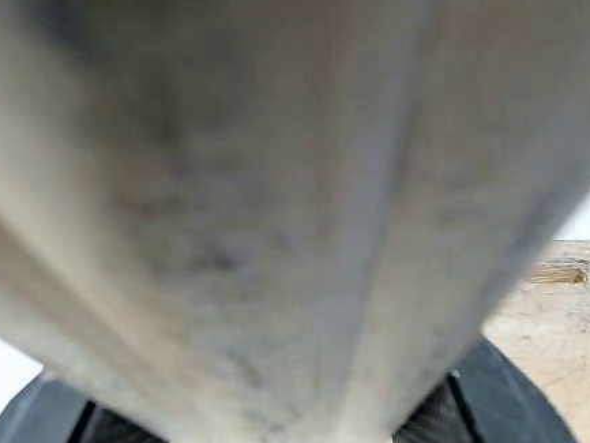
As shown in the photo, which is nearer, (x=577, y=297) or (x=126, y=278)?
(x=126, y=278)

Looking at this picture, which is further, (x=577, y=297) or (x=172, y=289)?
(x=577, y=297)

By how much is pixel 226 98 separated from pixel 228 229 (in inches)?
0.44

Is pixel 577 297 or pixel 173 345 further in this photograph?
pixel 577 297

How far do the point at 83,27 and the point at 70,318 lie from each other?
30mm

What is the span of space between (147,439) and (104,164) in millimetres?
56

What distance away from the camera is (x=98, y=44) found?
0.029 metres

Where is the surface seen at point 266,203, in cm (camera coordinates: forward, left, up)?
(3.5, 0.2, 0.1)

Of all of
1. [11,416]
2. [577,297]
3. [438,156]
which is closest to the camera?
[438,156]

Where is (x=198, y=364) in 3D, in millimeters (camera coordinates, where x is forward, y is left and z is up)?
(50, 12, -18)

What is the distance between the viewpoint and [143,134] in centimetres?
3.2

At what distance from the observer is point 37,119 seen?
0.031 m

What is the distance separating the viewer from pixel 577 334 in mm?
133

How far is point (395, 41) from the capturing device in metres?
0.031

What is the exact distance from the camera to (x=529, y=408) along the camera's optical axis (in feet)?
0.182

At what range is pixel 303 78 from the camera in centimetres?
3.1

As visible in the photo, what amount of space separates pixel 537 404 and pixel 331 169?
0.048 m

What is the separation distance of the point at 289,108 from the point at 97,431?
0.053 meters

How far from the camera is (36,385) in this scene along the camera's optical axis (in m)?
0.059

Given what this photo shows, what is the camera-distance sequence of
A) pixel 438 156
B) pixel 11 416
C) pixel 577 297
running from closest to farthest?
pixel 438 156 → pixel 11 416 → pixel 577 297

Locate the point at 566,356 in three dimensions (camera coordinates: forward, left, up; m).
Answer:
(0.126, -0.085, -0.042)

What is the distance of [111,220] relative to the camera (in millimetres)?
36
